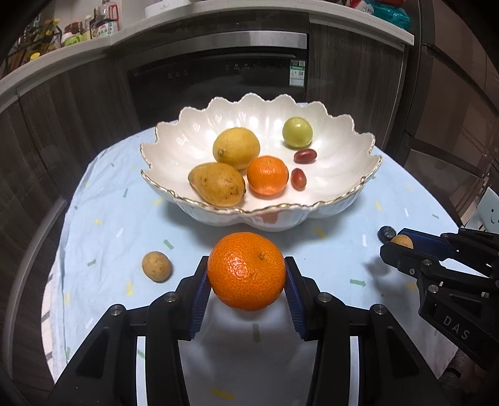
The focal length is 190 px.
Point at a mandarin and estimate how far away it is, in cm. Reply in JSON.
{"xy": [246, 271], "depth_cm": 9.0}
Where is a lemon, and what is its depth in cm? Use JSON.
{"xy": [236, 147], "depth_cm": 20.6}
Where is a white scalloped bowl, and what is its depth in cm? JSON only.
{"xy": [343, 165], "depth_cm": 21.9}
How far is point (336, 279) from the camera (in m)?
0.15
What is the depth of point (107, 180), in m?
0.25
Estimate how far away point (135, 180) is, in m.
0.25
